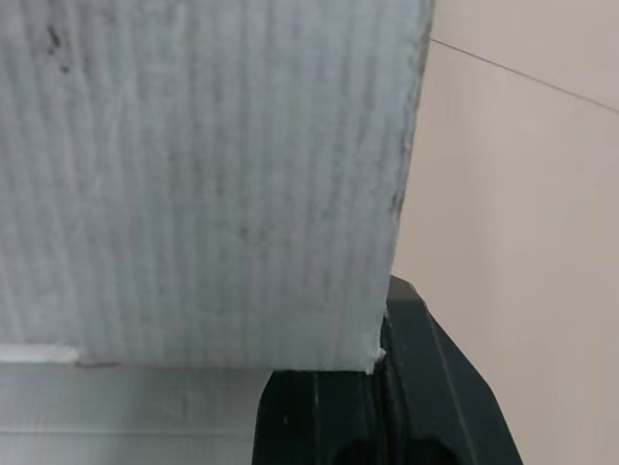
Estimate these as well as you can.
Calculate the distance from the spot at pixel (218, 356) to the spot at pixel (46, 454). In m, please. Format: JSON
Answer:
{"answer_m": 0.055}
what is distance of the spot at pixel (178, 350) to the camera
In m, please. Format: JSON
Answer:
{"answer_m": 0.060}
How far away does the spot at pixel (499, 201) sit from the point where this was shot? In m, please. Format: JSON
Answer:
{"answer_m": 0.181}
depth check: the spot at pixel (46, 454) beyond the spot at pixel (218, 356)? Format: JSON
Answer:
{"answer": true}
